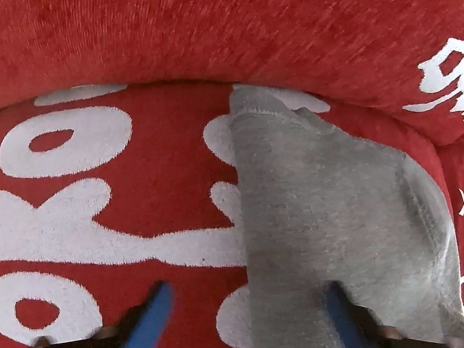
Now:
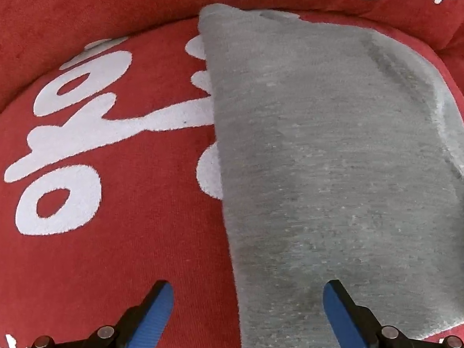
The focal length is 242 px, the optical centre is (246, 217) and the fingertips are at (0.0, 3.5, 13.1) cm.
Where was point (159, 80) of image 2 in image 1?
[169, 180]
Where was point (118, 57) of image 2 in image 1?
[113, 120]
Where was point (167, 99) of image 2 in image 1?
[180, 217]
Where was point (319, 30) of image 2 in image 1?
[356, 150]
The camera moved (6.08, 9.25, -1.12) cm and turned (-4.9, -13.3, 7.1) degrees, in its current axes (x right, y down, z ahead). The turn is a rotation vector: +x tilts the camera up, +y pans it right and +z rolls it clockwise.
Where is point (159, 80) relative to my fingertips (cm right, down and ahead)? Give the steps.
Same point in image 1: (169, 180)
Lens distortion: too large to triangulate
Depth ≈ 19.0 cm
Right of the camera ≈ -8.1 cm
Down from the camera ≈ -12.9 cm
Offset = (right, down, depth) - fingertips = (-8.1, -12.9, 19.0) - (0.0, 3.5, 13.1) = (-8.1, -16.4, 5.9) cm
Would the fingertips close on that exact spot? no
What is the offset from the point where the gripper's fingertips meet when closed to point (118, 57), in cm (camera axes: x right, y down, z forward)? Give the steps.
Same point in image 1: (113, 120)
Lens distortion: too large to triangulate
Depth ≈ 19.8 cm
Right of the camera ≈ -14.3 cm
Down from the camera ≈ -17.9 cm
Offset = (right, down, depth) - fingertips = (-14.3, -17.9, 19.8) - (0.0, 3.5, 13.1) = (-14.3, -21.4, 6.7) cm
Would the fingertips close on that exact spot? no
